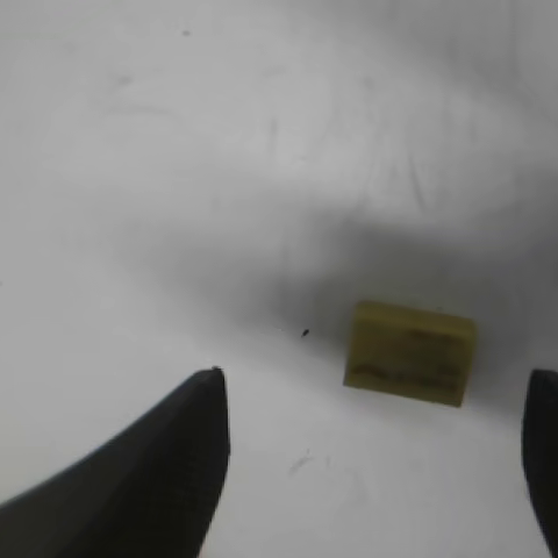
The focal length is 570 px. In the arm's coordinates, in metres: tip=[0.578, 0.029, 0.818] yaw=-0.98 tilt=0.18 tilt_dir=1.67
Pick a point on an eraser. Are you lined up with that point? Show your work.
Eraser: at (409, 352)
Spot straight below the gripper: (389, 367)
Offset right in the picture ≈ 0.005 m
Offset up in the picture ≈ 0.004 m
Picture right, in the arm's axes = (cos(yaw), sin(yaw)) = (cos(-0.98), sin(-0.98)) = (0.557, -0.830)
Picture up, in the arm's axes = (-sin(yaw), cos(yaw)) = (0.830, 0.557)
Move = offset right × picture right + offset up × picture up = 0.005 × (0.557, -0.830) + 0.004 × (0.830, 0.557) = (0.006, -0.002) m
New position = tip + move = (0.578, 0.029) + (0.006, -0.002) = (0.584, 0.027) m
Distance to move = √(0.006² + (-0.002)²) = 0.006 m
Lined up (within 0.02 m)? 0.006 < 0.02, so yes
